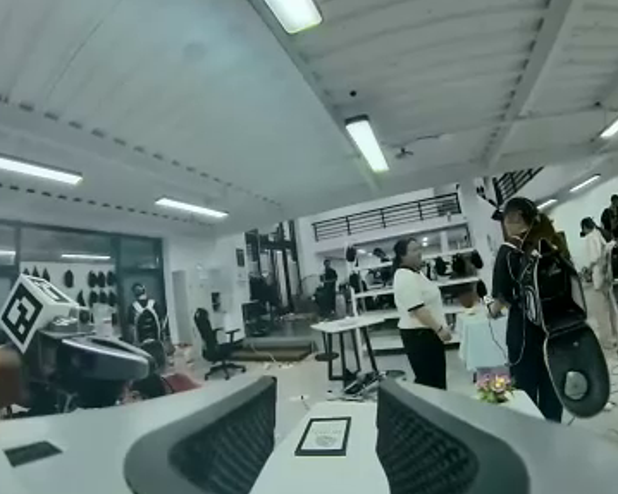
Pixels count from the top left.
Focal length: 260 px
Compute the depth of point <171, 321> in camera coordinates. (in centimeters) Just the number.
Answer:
465.4
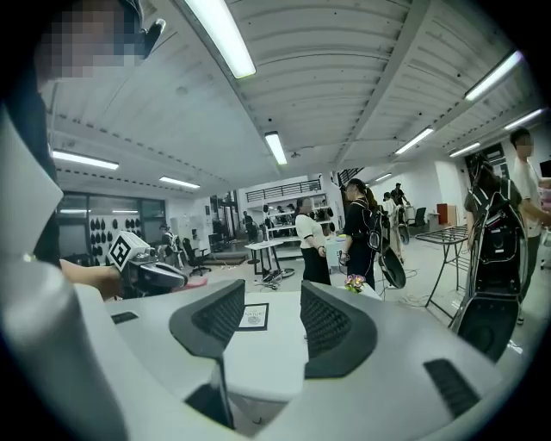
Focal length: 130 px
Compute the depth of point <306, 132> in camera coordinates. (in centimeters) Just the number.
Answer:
236.2
